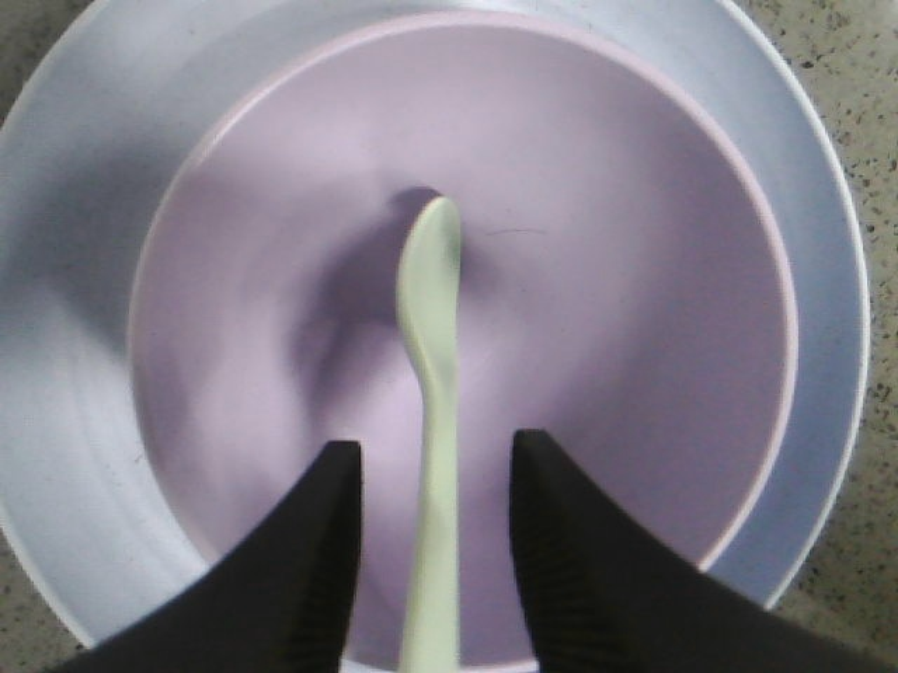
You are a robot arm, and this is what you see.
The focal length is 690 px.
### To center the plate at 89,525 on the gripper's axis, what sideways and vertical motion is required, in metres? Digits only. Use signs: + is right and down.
(-0.088, 0.046)

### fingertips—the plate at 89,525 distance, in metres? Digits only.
0.110

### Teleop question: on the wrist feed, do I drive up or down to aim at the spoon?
up

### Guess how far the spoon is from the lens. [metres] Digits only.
0.172

